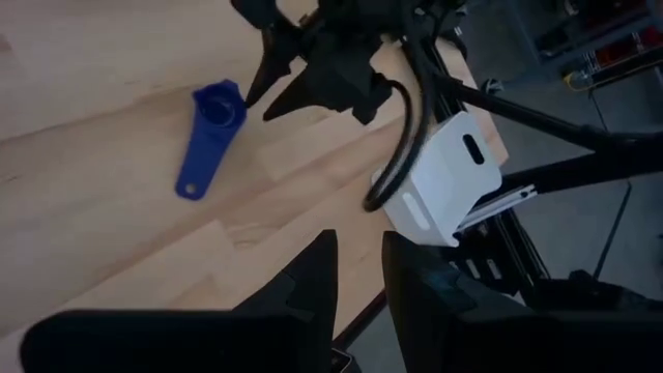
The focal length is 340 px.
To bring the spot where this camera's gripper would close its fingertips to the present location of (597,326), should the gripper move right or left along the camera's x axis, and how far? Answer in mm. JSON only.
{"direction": "right", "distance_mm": 18}

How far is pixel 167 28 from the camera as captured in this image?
0.36 metres

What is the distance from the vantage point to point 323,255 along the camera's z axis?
0.271ft

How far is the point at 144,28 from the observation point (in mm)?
350

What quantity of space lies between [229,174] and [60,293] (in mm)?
180

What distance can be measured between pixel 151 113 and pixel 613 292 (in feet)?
2.37

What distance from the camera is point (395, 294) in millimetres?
90

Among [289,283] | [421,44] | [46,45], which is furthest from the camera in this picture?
[421,44]

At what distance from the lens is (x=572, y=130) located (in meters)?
0.48

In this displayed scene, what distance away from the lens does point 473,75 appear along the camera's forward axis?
2463mm

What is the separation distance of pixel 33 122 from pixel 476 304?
0.37 metres

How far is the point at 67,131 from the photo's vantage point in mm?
296

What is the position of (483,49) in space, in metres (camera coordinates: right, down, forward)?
(1.177, -1.110, 2.622)

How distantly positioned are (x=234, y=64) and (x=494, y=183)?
425 millimetres

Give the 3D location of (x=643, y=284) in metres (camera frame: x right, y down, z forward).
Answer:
(3.422, 1.040, 3.666)

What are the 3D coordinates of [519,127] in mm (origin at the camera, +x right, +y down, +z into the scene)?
(1499, -502, 2690)

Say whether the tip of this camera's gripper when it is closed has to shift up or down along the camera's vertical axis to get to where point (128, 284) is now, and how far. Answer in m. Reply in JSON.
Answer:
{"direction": "down", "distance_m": 0.066}

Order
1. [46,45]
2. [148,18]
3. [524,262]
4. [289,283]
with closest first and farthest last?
[289,283], [46,45], [148,18], [524,262]

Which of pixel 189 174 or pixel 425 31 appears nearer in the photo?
pixel 189 174

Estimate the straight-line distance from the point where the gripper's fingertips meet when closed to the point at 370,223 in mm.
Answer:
369

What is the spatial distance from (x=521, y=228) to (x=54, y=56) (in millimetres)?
762

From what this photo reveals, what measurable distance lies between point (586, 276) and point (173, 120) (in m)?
0.72

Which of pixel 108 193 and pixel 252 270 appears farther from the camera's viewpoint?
pixel 252 270

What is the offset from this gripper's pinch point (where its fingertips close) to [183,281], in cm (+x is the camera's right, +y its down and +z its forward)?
(-15.6, 7.0, 21.6)

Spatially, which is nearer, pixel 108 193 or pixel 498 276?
pixel 108 193

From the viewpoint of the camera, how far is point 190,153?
0.34 m

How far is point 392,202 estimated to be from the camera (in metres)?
0.47
